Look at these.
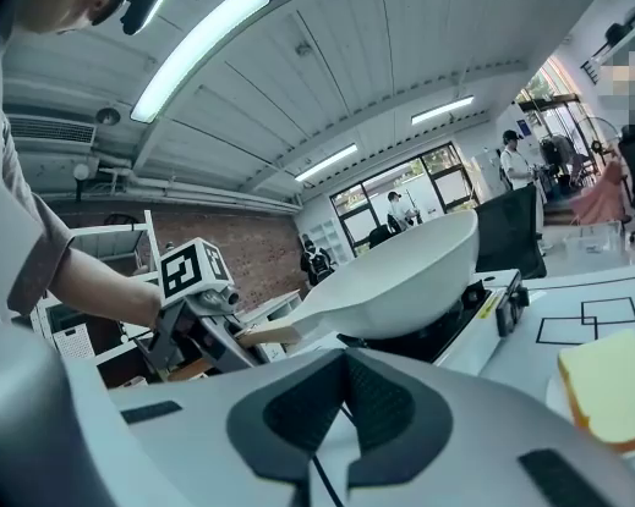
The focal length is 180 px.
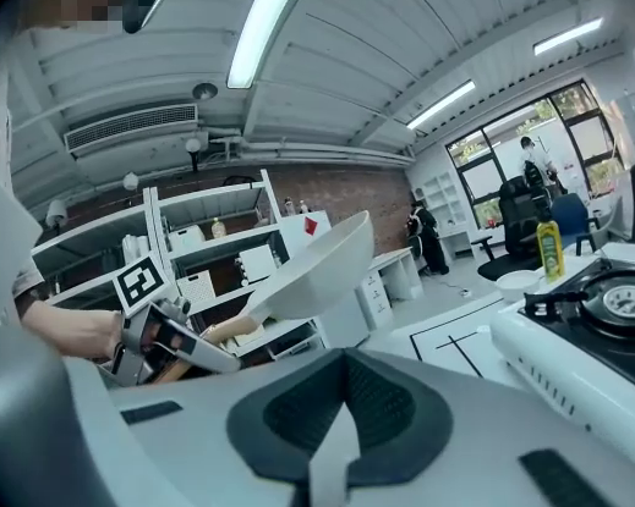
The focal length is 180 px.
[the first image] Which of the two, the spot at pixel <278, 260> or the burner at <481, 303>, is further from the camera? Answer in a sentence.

That's the spot at pixel <278, 260>.

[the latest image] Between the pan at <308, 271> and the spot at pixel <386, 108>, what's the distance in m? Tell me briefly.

Looks like 3.2 m.

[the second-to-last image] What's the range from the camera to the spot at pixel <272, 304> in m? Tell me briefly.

Depth: 2.5 m.

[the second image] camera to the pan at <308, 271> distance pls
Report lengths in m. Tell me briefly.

Roughly 0.2 m.

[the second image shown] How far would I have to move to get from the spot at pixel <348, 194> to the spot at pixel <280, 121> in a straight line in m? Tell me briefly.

Approximately 1.5 m.

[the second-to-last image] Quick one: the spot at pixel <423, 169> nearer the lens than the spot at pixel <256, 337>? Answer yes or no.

No

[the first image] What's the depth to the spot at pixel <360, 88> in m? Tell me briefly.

Depth: 1.9 m.

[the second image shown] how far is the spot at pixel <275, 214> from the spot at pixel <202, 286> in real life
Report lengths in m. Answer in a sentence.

They're about 0.8 m apart.

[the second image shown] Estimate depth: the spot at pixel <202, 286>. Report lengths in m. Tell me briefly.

About 1.3 m from the camera.

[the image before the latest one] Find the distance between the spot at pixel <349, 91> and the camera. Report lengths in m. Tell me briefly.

Approximately 1.9 m.

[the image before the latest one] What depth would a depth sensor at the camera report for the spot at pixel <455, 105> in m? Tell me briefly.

Estimated at 1.9 m.

